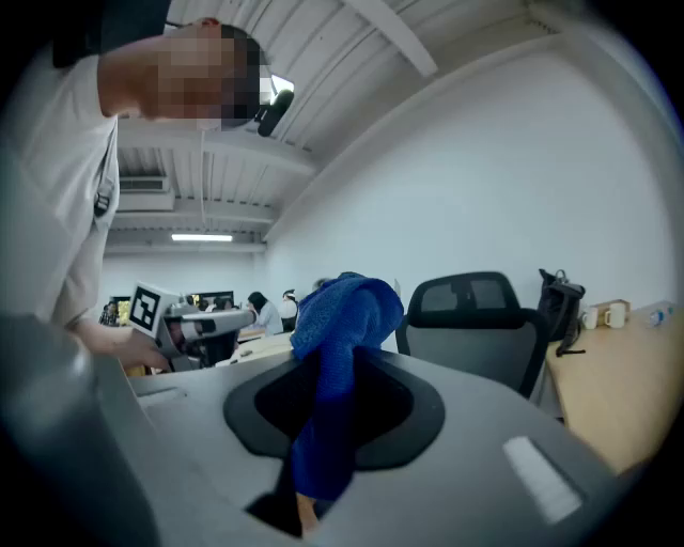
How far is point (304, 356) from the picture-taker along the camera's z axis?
0.085m

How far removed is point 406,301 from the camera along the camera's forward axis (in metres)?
1.131

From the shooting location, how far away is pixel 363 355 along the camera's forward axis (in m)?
0.090

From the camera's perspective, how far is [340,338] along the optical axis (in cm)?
9.7

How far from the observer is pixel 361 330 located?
0.102m

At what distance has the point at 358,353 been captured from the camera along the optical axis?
9.5cm

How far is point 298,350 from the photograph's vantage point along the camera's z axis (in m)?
0.085

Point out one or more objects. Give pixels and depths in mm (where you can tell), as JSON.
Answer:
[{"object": "chair", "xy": [475, 321]}, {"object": "cloth", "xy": [337, 354], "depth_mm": 94}]
